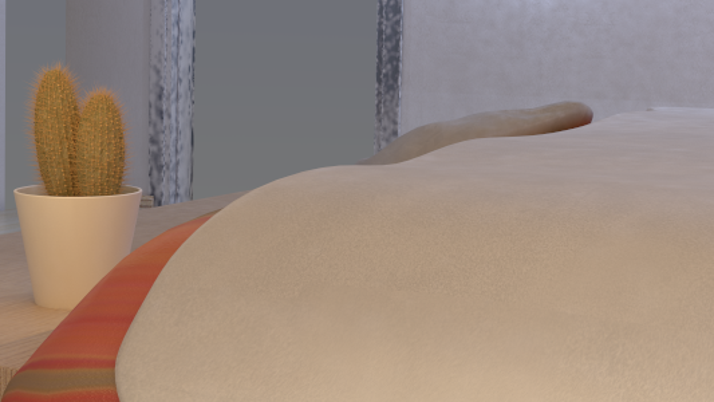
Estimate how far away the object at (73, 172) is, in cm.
139.1
